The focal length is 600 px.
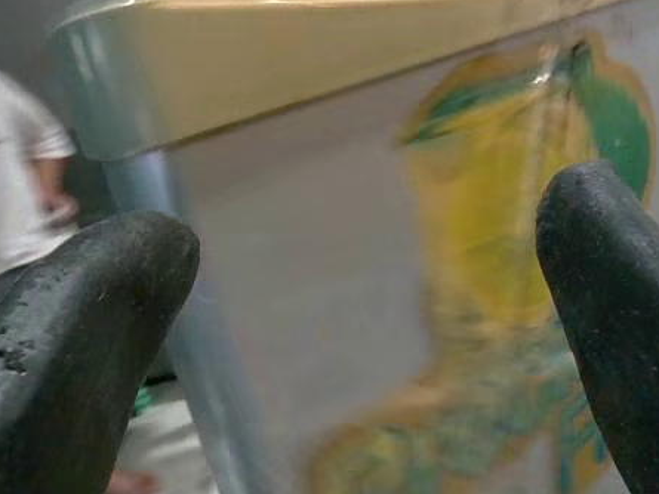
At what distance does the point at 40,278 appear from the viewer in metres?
0.072

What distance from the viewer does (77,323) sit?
0.223 feet

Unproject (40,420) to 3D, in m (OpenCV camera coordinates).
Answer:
(-0.029, 0.017, 0.060)

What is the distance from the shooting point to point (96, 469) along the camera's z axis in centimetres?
7.2

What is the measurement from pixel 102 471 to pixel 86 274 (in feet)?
0.079

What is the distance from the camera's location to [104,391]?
2.83 inches

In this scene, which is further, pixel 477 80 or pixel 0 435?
pixel 477 80

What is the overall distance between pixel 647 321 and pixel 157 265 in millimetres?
67

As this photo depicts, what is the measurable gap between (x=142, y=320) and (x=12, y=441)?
29 mm

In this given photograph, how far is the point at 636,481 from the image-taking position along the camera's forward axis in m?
0.073

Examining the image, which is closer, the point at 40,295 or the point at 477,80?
the point at 40,295

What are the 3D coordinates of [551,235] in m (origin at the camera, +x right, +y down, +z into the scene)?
(0.036, -0.002, 0.097)

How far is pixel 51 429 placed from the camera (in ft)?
0.202

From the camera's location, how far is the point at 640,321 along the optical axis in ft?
0.237

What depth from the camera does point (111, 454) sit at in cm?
7.7

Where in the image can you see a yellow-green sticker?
(502, 195)
